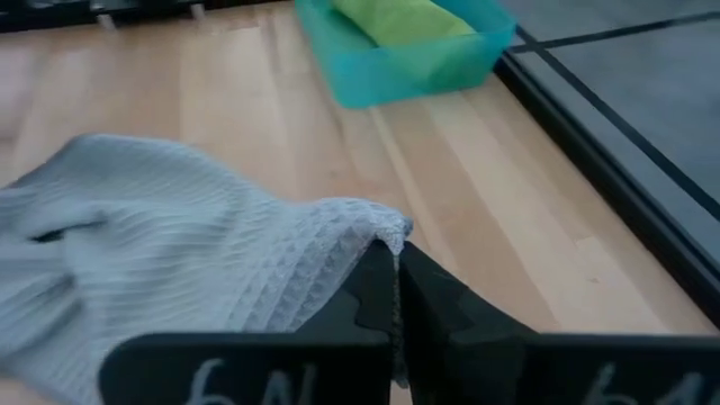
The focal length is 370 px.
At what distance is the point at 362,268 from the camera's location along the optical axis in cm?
8.6

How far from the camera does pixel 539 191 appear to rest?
12.10 inches

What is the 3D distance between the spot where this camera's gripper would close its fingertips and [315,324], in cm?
5.1

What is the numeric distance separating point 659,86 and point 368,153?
2.161 metres

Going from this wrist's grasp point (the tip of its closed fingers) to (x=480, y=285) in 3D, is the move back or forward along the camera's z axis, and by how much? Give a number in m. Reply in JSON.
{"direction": "forward", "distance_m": 0.148}

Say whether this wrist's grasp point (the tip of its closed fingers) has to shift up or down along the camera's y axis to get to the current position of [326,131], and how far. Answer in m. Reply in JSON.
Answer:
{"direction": "up", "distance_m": 0.087}

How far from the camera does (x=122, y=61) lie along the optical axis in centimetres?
41.6

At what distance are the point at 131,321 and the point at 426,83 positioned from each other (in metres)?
0.319

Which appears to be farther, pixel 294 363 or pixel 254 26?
pixel 254 26

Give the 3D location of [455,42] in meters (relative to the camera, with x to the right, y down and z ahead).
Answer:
(0.090, -0.149, 0.338)

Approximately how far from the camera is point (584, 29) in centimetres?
211.5

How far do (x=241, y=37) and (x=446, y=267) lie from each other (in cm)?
37.2

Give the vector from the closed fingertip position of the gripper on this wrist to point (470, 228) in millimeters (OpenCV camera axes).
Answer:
(77, 1, 176)

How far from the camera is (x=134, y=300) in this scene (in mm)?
225

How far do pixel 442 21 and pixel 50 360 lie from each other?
1.407ft

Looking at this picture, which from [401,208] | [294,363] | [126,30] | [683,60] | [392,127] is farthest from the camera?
[683,60]

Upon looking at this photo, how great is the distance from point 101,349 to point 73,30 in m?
0.434

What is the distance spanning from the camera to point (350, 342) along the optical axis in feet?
0.117

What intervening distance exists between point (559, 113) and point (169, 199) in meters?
0.347

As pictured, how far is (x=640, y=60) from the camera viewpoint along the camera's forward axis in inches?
76.41

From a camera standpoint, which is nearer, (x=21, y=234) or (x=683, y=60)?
(x=21, y=234)

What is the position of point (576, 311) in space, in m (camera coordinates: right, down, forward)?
(0.148, 0.073, 0.246)

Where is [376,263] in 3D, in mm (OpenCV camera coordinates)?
(4, 15, 88)

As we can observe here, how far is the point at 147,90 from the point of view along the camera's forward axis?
38.5cm

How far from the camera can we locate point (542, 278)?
26.1 centimetres

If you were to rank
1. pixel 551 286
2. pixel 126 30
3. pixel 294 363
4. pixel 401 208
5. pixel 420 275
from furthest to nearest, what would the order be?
pixel 126 30 > pixel 401 208 > pixel 551 286 > pixel 420 275 > pixel 294 363

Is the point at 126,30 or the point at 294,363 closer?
the point at 294,363
